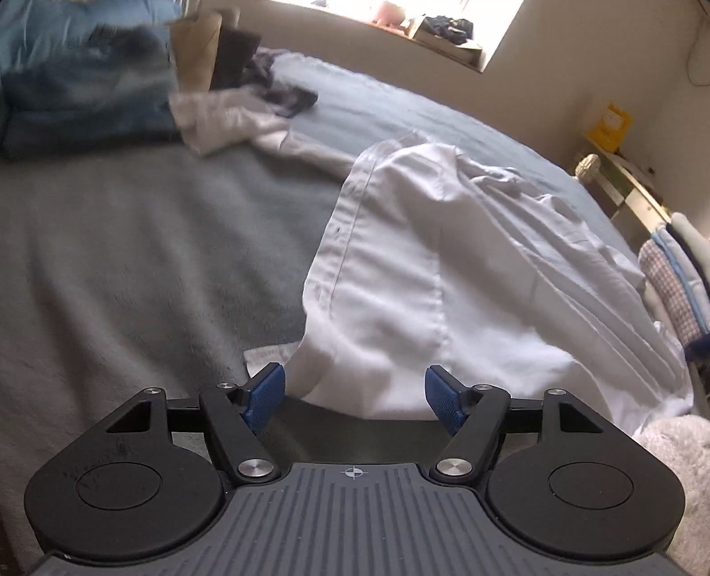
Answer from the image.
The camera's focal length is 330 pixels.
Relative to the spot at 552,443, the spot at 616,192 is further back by 1158 mm.
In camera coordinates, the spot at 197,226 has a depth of 240 mm.
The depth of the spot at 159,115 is 283 mm.
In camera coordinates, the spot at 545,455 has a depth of 60 mm.
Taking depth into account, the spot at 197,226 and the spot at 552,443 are 260 mm apart.
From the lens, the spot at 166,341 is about 177 mm away.
